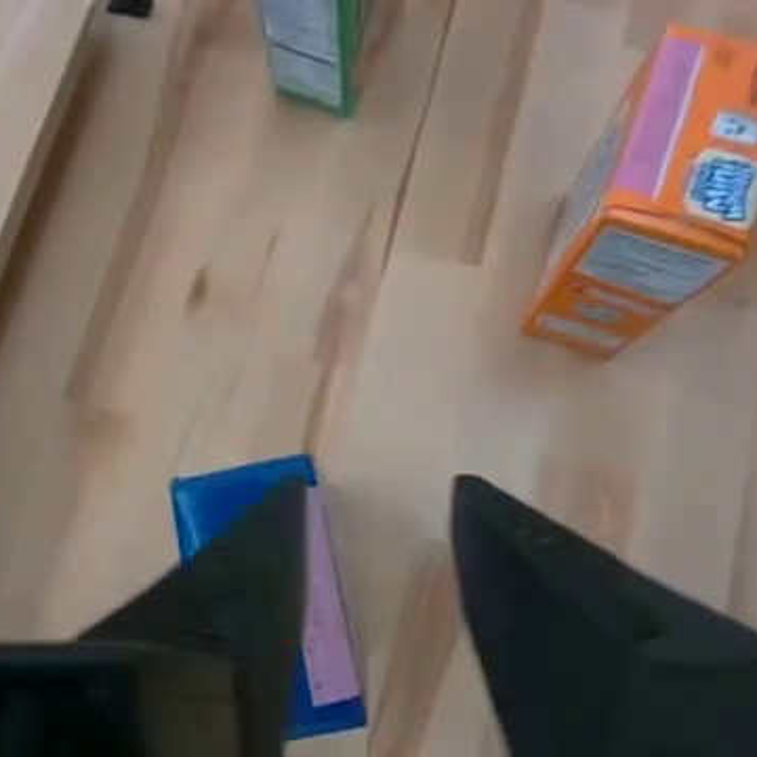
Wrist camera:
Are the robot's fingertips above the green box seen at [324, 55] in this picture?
no

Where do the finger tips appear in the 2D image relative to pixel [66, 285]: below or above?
below

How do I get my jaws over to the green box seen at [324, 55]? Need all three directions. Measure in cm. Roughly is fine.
1 centimeter to the left / 9 centimeters up / 24 centimeters forward

